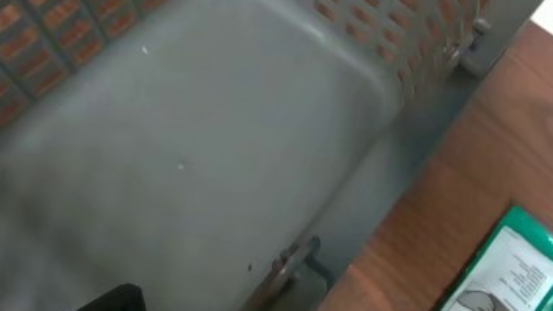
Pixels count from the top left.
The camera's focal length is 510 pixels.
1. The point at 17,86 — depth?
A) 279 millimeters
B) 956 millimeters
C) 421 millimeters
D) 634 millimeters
C
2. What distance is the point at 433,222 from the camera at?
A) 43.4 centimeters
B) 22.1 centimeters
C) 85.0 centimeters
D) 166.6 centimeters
A
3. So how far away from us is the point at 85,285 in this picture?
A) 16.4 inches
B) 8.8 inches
A
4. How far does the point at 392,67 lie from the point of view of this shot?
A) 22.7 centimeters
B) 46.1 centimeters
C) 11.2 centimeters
B
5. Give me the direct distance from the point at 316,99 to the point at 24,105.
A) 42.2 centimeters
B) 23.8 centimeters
B
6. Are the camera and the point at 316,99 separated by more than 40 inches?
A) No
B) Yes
A
